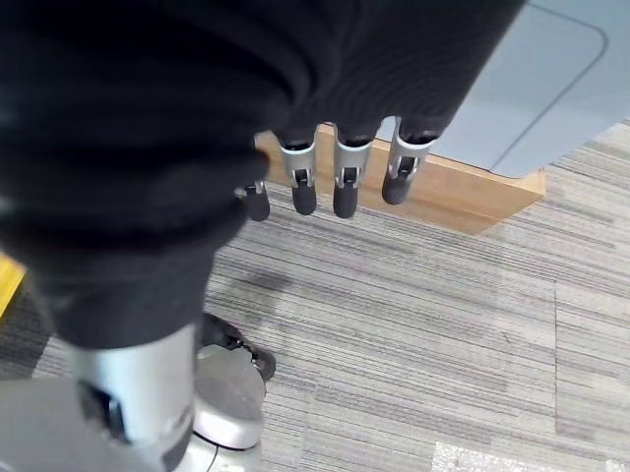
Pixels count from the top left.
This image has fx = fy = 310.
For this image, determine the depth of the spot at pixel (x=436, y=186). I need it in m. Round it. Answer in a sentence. Looking through the camera, the spot at pixel (x=436, y=186) is about 0.55 m away.
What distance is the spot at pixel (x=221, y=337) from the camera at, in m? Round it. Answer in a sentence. In this image, the depth of the spot at pixel (x=221, y=337) is roughly 0.51 m.
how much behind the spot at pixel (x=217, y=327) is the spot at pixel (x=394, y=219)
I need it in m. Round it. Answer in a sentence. The difference in camera distance, the spot at pixel (x=394, y=219) minus the spot at pixel (x=217, y=327), is 0.14 m.
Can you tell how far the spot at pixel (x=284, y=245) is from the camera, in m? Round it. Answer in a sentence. The range from the camera to the spot at pixel (x=284, y=245) is 0.62 m.
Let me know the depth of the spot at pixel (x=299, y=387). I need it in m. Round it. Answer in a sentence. In camera coordinates, the spot at pixel (x=299, y=387) has a depth of 0.54 m.
